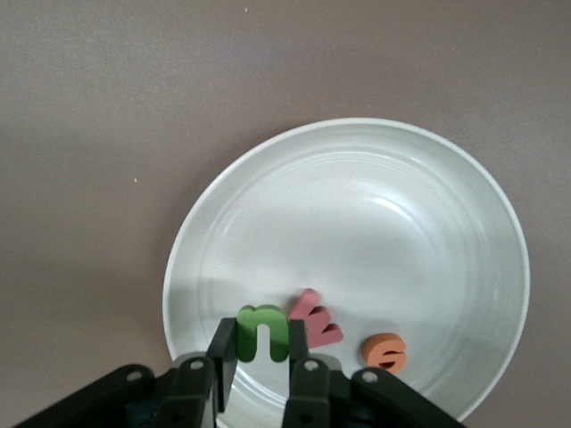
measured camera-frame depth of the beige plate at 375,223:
0.199 metres
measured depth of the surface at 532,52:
0.193 metres
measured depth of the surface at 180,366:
0.117 metres
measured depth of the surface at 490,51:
0.191 metres
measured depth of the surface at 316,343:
0.203 metres
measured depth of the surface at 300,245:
0.198 metres
